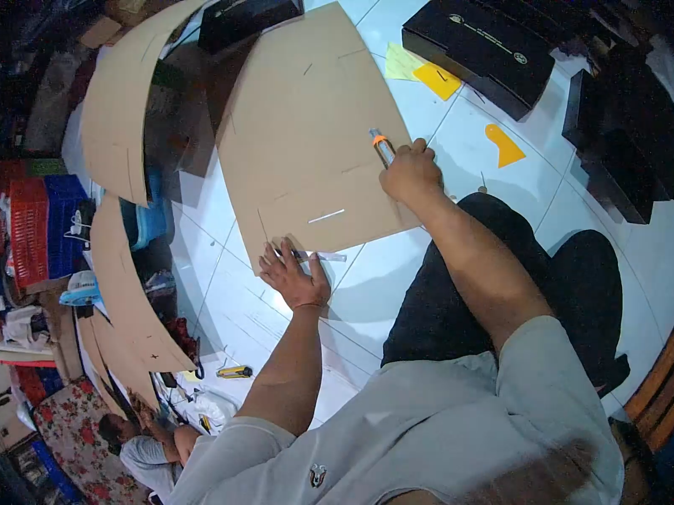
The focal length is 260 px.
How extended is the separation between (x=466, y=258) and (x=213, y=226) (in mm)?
585

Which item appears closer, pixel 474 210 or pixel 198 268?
pixel 474 210

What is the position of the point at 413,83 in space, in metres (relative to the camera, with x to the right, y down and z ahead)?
(0.163, -0.365, 0.455)

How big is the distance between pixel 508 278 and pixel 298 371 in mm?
338

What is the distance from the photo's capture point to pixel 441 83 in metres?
0.439

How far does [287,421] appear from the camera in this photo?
0.987 ft

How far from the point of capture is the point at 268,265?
564mm

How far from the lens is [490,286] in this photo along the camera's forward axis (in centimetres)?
28.4

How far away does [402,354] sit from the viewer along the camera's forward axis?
18.21 inches

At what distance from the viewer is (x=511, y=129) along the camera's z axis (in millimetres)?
419

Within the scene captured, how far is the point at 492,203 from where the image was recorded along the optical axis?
0.398 meters

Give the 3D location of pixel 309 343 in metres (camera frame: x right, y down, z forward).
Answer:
(-0.050, 0.167, 0.452)

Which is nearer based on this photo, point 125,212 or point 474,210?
point 474,210

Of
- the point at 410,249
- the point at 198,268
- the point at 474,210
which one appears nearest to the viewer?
the point at 474,210

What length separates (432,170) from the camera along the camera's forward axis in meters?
0.400

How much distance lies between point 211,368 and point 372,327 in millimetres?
543

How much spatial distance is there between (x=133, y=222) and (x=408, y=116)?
71.6cm

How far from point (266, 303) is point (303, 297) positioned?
0.450ft

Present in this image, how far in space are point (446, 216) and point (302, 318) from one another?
1.103 ft

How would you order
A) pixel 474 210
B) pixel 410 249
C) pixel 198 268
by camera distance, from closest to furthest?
1. pixel 474 210
2. pixel 410 249
3. pixel 198 268

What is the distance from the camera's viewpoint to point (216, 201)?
609 mm

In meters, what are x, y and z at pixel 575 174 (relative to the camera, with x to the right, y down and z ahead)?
(0.549, -0.186, 0.385)
